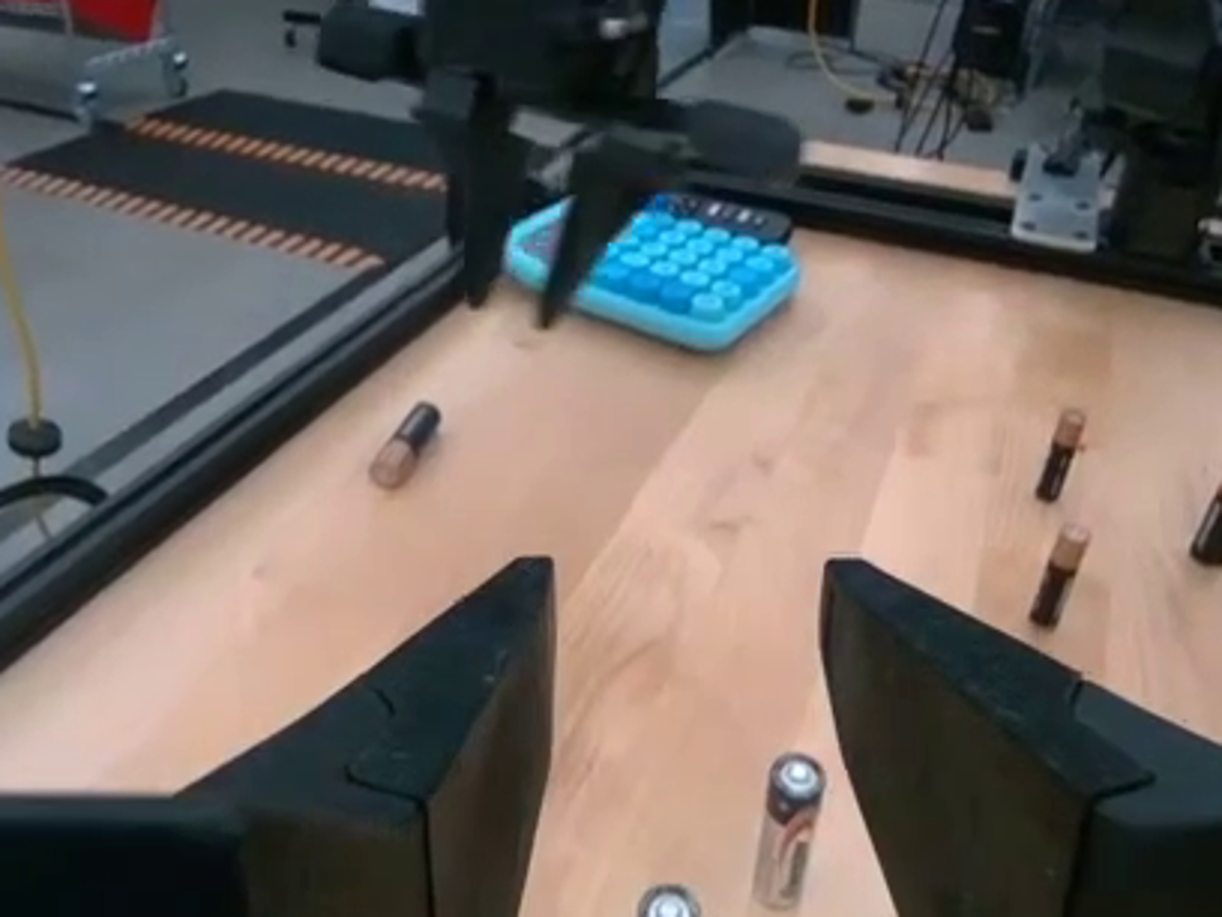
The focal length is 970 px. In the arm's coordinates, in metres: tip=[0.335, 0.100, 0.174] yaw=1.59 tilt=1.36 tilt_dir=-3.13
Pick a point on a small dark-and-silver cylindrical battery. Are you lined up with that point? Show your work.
Small dark-and-silver cylindrical battery: pixel (399, 457)
Where the gripper would land if it went straight down: below the image
Offset right in the image ≈ -0.102 m
Offset up in the image ≈ 0.268 m
Image right, in the arm's axes = (cos(yaw), sin(yaw)) = (cos(1.59), sin(1.59)) = (-0.019, 1.000)
Image up, in the arm's axes = (-sin(yaw), cos(yaw)) = (-1.000, -0.019)
Move = offset right × image right + offset up × image up = -0.102 × (-0.019, 1.000) + 0.268 × (-1.000, -0.019) = (-0.266, -0.107) m
New position = tip + move = (0.335, 0.100) + (-0.266, -0.107) = (0.069, -0.007) m
Distance to move = √((-0.266)² + (-0.107)²) = 0.287 m
Lined up (within 0.02 m)? 0.287 ≥ 0.02, so no
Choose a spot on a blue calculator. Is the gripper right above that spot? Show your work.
Blue calculator: pixel (699, 271)
Where the gripper would land if it went straight down: below the image
Offset right in the image ≈ 0.038 m
Offset up in the image ≈ 0.425 m
Image right, in the arm's axes = (cos(yaw), sin(yaw)) = (cos(1.59), sin(1.59)) = (-0.019, 1.000)
Image up, in the arm's axes = (-sin(yaw), cos(yaw)) = (-1.000, -0.019)
Move = offset right × image right + offset up × image up = 0.038 × (-0.019, 1.000) + 0.425 × (-1.000, -0.019) = (-0.426, 0.030) m
New position = tip + move = (0.335, 0.100) + (-0.426, 0.030) = (-0.091, 0.130) m
Distance to move = √((-0.426)² + 0.030²) = 0.427 m
Lined up (within 0.02 m)? 0.427 ≥ 0.02, so no
